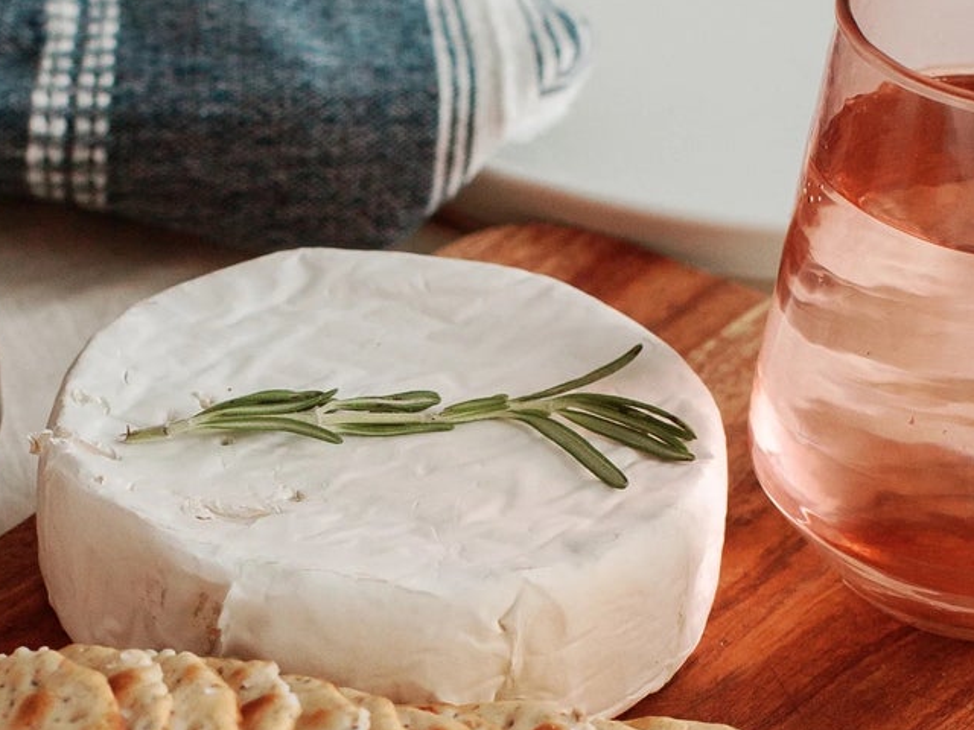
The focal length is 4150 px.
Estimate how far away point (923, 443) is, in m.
0.68
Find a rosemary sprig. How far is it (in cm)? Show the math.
Location: (428, 414)
Edges: (131, 425), (687, 425)
Size in pixels = 687 - 131 = 556 px
Real size ~ 9.2 cm
Distance = focal length * real size / size in pixels = 4150 * 9.2 / 556 = 68.7 cm
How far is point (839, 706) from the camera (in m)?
0.69
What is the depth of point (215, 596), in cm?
65.2
